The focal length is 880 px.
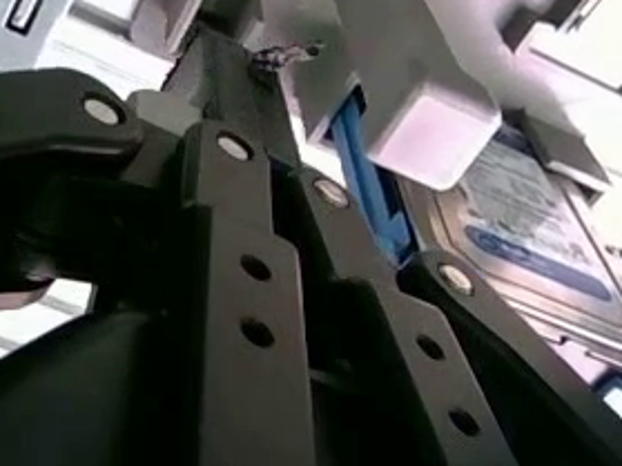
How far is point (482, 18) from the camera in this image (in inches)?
14.73

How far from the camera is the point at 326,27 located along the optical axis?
0.369 metres

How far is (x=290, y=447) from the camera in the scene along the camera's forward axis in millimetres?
74

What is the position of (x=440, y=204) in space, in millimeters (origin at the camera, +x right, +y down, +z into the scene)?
(42, -10, 303)

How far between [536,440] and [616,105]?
32.6 centimetres

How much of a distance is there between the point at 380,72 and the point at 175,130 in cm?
14.5

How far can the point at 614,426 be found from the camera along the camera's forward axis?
11.0cm

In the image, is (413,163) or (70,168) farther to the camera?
(413,163)

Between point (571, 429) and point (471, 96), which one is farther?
point (471, 96)

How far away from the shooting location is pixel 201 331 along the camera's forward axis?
0.265ft

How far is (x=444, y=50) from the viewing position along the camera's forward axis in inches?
10.03

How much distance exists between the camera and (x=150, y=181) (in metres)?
0.111

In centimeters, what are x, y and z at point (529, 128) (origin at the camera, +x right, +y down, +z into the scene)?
(9.2, -4.6, 39.5)

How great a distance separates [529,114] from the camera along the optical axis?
0.403 meters

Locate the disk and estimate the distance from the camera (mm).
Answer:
[549,230], 332 mm

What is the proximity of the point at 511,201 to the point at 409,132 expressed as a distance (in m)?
0.106

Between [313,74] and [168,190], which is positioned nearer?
[168,190]

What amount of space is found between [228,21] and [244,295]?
0.903 ft
